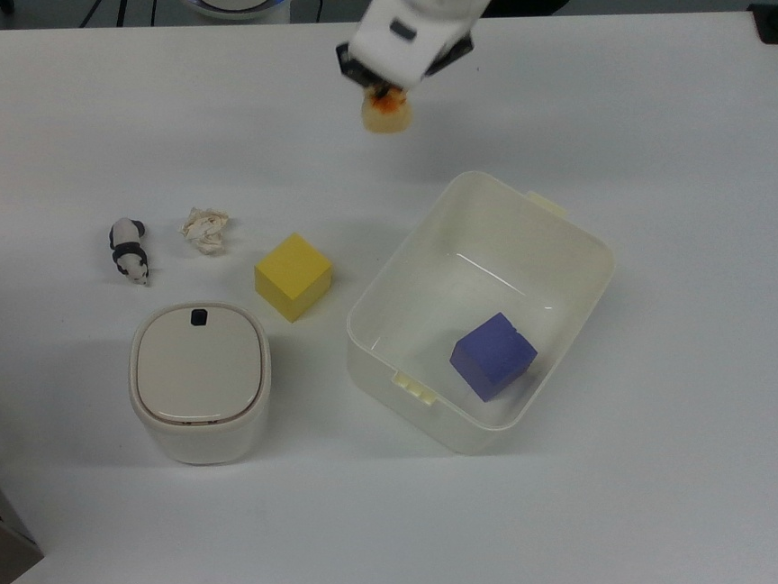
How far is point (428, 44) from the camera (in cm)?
61.1
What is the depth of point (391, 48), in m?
0.613
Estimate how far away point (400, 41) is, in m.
0.612
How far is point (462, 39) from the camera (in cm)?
74.4
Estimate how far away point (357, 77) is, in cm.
76.0
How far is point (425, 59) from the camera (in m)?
0.613
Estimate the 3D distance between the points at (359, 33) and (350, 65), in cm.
11.9
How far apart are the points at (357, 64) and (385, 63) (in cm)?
13.2
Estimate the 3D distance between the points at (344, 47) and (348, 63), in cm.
1.5
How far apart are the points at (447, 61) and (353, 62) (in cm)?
10.0
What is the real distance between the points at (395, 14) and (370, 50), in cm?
3.2
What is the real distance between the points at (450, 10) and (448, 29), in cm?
1.5
